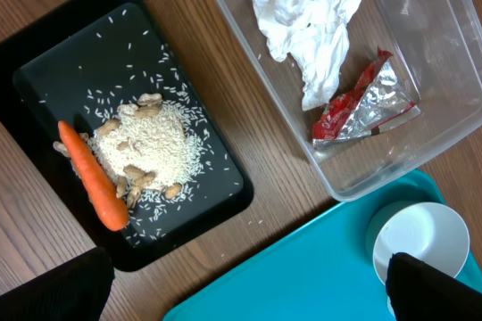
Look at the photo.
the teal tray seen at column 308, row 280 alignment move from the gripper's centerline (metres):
right: 0.077, down: 0.244
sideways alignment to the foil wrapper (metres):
right: 0.127
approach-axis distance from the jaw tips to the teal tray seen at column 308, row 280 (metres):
0.209
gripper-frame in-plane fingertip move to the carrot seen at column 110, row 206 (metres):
left: 0.158, down: 0.116
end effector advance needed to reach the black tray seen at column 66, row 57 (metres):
0.262
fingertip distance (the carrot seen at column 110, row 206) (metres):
0.278
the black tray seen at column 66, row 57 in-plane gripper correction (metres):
left: 0.202, up: 0.036
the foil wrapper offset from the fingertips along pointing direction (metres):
0.234
